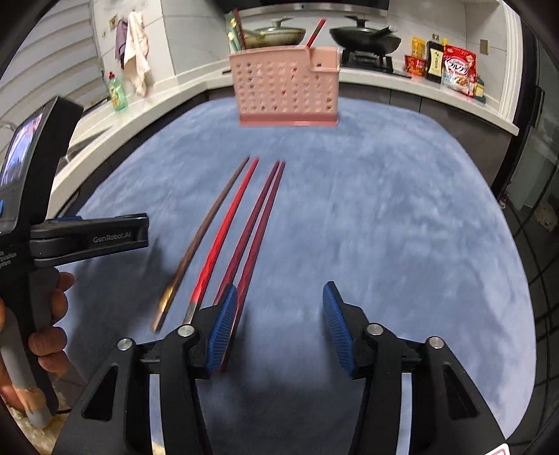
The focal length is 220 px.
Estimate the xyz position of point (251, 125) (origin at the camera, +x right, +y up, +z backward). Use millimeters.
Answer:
(-55, 203, -362)

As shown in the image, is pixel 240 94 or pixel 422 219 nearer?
pixel 422 219

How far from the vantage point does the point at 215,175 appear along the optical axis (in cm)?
26.1

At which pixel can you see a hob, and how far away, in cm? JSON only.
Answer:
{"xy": [365, 62], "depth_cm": 66.5}

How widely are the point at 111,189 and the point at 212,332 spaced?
1.152ft

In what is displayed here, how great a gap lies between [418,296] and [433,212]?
109 millimetres

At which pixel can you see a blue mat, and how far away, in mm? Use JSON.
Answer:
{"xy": [384, 227], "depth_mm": 189}

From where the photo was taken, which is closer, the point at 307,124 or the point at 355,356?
the point at 355,356

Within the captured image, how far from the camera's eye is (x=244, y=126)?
36.5cm

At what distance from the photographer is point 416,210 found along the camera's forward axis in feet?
0.658

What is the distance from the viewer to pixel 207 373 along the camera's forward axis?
0.204 ft

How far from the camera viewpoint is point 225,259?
0.179m

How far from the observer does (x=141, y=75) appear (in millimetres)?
569

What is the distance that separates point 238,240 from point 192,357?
133mm

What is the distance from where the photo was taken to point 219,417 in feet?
0.328

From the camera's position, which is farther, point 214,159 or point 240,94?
point 240,94

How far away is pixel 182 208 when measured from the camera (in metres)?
0.226

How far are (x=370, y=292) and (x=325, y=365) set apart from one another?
64 millimetres

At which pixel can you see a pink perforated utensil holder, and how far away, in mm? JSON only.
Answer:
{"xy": [287, 87], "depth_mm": 298}

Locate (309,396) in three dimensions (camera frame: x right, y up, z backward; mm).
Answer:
(18, -101, -109)
